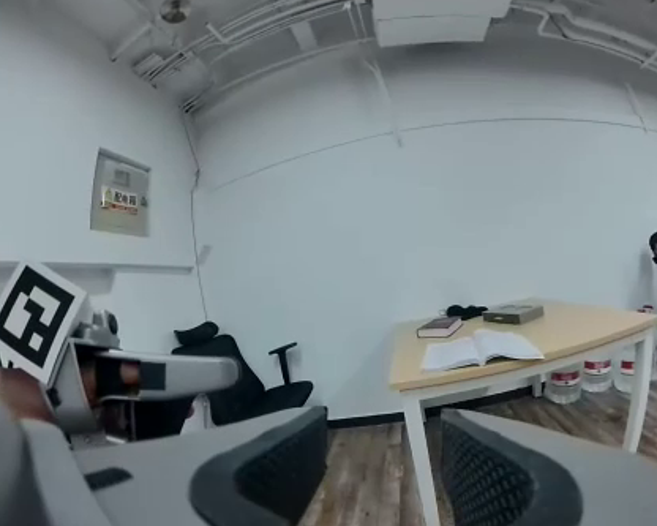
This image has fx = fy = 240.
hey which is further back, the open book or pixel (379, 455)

Checking the open book against pixel (379, 455), the farther from the camera turns out to be pixel (379, 455).

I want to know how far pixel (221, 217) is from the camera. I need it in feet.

The distance between the camera and pixel (221, 217) comes out to 6.5 feet.

